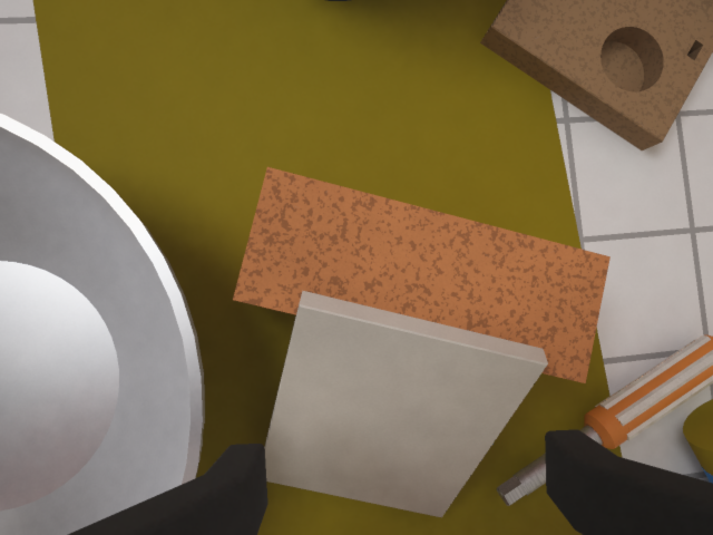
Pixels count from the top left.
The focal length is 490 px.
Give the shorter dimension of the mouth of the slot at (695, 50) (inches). 0.2 inches
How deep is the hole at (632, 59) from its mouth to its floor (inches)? 0.5 inches
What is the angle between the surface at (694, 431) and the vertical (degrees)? 0°
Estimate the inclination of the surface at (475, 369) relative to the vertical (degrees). 50°
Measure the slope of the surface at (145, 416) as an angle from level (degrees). 44°
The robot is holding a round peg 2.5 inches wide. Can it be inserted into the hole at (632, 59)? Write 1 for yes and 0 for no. 0
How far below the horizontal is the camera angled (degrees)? 83°
